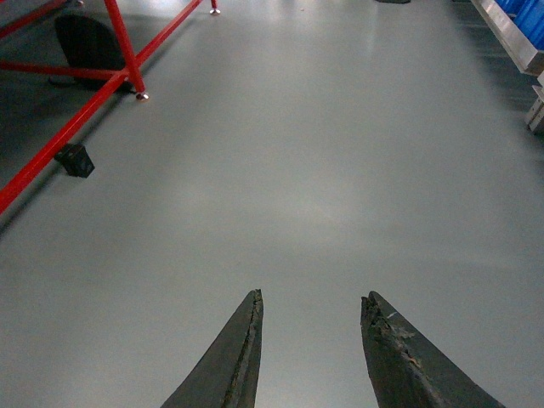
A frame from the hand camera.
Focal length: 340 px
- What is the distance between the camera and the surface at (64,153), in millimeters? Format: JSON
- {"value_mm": 1451}
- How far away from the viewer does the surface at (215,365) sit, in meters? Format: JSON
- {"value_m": 0.070}
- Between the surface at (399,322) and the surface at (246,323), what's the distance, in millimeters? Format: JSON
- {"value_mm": 36}
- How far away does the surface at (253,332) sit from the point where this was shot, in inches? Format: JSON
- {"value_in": 3.2}
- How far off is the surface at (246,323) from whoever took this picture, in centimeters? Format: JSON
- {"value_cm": 8.2}
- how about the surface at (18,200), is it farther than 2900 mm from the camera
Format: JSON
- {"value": false}
